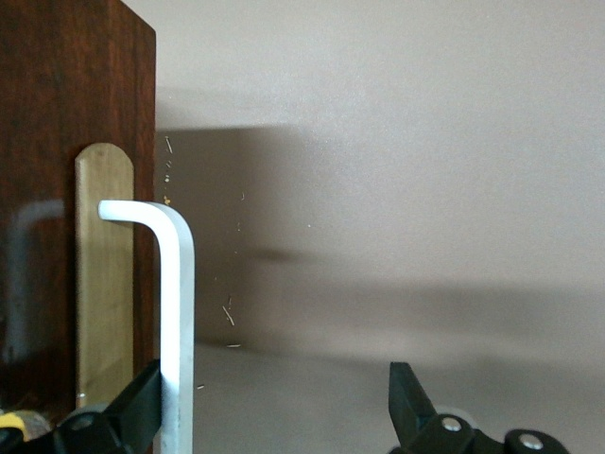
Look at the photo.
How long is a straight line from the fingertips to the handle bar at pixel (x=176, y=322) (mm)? 57 millimetres
